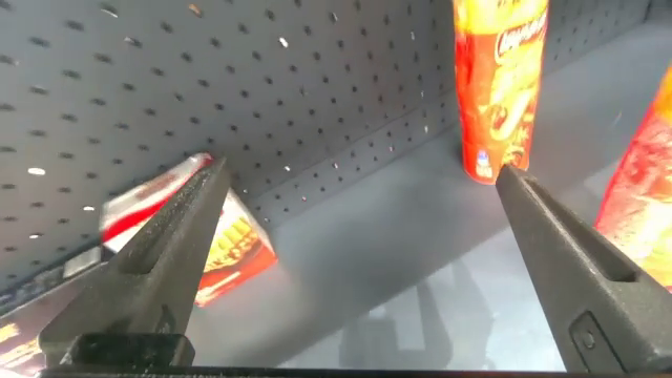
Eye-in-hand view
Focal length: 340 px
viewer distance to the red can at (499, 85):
28.1 cm.
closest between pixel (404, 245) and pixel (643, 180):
Pixel (643, 180).
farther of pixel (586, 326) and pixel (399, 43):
Pixel (399, 43).
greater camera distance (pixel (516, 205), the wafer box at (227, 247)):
The wafer box at (227, 247).
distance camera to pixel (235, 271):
35.9 cm.
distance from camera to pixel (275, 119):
33.2 cm.
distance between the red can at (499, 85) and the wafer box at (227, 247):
28.3 cm.
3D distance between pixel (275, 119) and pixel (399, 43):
14.3 cm.
